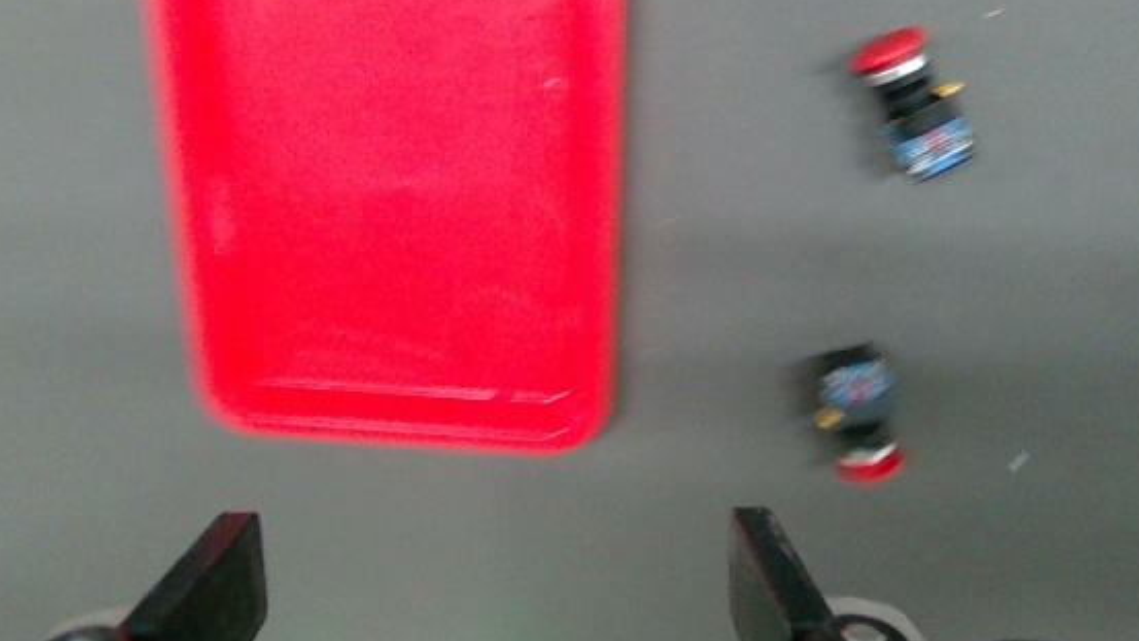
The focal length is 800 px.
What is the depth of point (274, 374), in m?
0.543
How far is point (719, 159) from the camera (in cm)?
47.2
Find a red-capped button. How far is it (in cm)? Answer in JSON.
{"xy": [899, 46], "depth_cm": 41.9}
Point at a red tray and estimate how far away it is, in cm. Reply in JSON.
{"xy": [390, 60], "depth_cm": 47.3}
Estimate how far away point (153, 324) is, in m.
0.541
